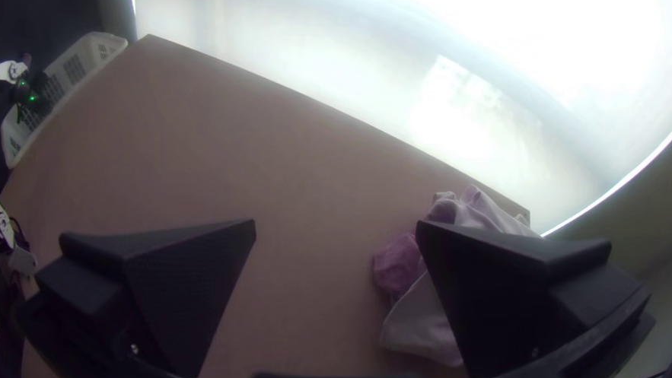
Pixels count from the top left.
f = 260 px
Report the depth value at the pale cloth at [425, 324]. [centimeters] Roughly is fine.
It's 29 cm away.

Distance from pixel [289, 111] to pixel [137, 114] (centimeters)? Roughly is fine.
34 cm

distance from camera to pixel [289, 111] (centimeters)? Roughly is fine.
Approximately 51 cm.

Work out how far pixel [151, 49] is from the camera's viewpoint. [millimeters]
Estimated at 524 mm.

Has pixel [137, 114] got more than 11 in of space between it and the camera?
Yes

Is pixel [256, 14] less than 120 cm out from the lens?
Yes

